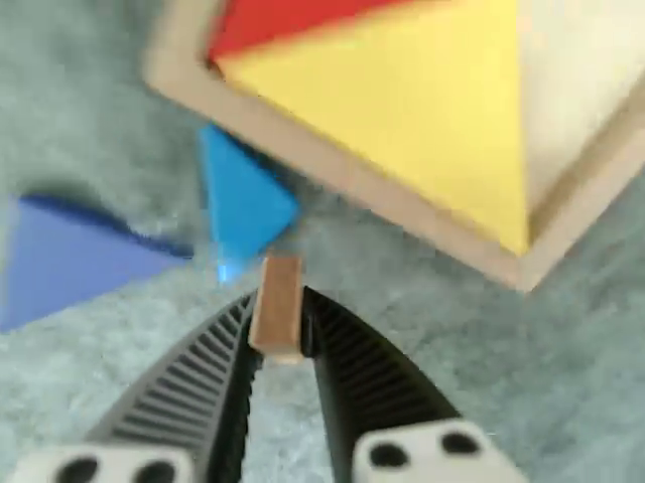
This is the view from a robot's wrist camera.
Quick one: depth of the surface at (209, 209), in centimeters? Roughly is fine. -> Approximately 13 centimeters
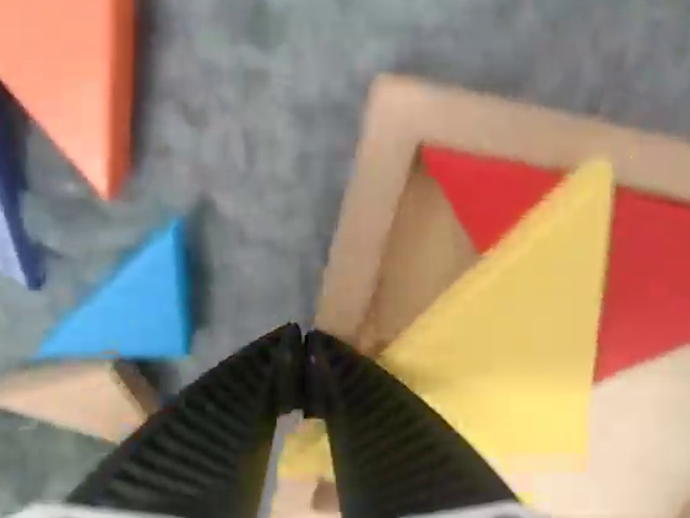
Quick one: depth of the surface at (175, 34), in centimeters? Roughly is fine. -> Approximately 12 centimeters
